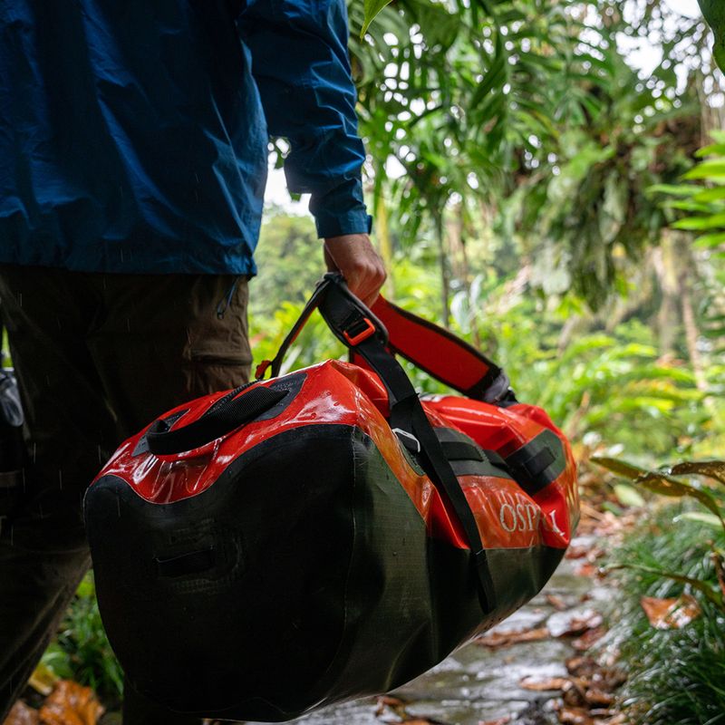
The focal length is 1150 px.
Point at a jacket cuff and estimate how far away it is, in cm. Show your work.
Position in the image: (341, 210)
Opposite edges: (315, 222), (362, 201)
Size in pixels = √((362 − 315)² + (222 − 201)²) = 51 px
Actual size ≈ 11.0 cm
Distance = focal length × actual size ÷ size in pixels = 1150 × 11.0 ÷ 51 = 248.0 cm
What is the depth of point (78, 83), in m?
2.395
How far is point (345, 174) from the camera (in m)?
2.447
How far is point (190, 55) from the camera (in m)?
2.404
